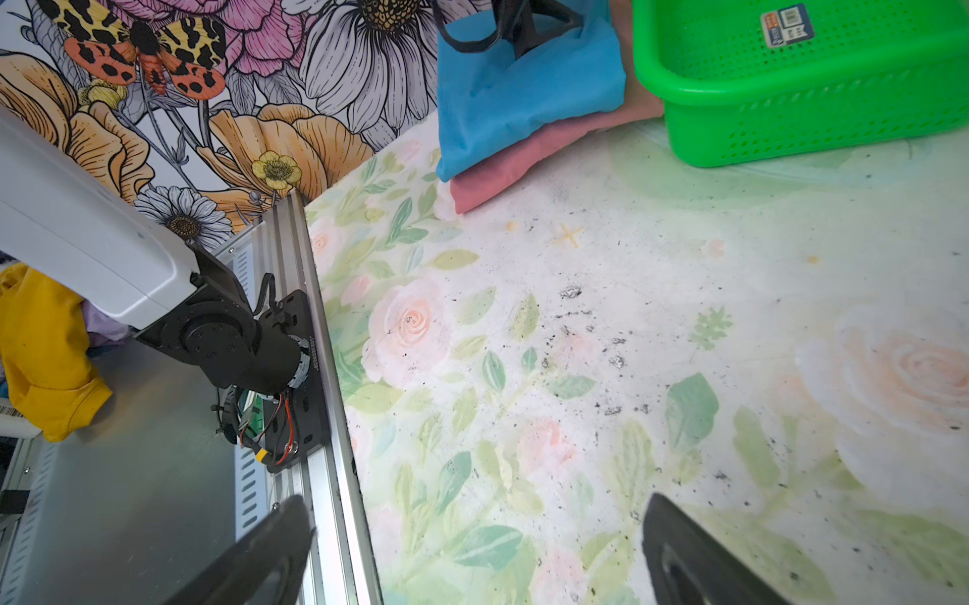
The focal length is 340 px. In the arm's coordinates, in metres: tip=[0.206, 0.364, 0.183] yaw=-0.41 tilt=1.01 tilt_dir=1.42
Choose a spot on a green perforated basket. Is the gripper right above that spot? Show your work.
Green perforated basket: at (873, 82)
Where the gripper would land: (562, 513)
Gap right in the picture ≈ 0.223 m
Gap up in the picture ≈ 0.215 m
Picture right, in the arm's axes = (cos(yaw), sin(yaw)) = (cos(-0.41), sin(-0.41)) = (0.917, -0.399)
Picture up, in the arm's axes = (-sin(yaw), cos(yaw)) = (0.399, 0.917)
Move = gap right × picture right + gap up × picture up = 0.223 × (0.917, -0.399) + 0.215 × (0.399, 0.917) = (0.290, 0.108) m
Target = tip + move = (0.206, 0.364) + (0.290, 0.108) = (0.496, 0.472) m
Length of the move = √(0.290² + 0.108²) = 0.309 m
Lined up (within 0.02 m)? 0.309 ≥ 0.02, so no
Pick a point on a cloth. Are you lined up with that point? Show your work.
Cloth: at (499, 95)
Where the gripper would land: (562, 513)
Gap right in the picture ≈ -0.002 m
Gap up in the picture ≈ 0.311 m
Picture right, in the arm's axes = (cos(yaw), sin(yaw)) = (cos(-0.41), sin(-0.41)) = (0.917, -0.399)
Picture up, in the arm's axes = (-sin(yaw), cos(yaw)) = (0.399, 0.917)
Move = gap right × picture right + gap up × picture up = -0.002 × (0.917, -0.399) + 0.311 × (0.399, 0.917) = (0.122, 0.286) m
Target = tip + move = (0.206, 0.364) + (0.122, 0.286) = (0.328, 0.650) m
Length of the move = √(0.122² + 0.286²) = 0.311 m
Lined up (within 0.02 m)? 0.311 ≥ 0.02, so no
